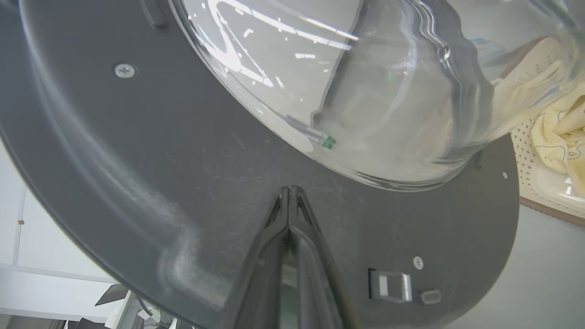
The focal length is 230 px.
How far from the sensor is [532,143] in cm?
33.4

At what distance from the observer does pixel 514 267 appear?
0.391m

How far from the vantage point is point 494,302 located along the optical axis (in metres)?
0.396

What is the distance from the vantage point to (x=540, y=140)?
0.332 m
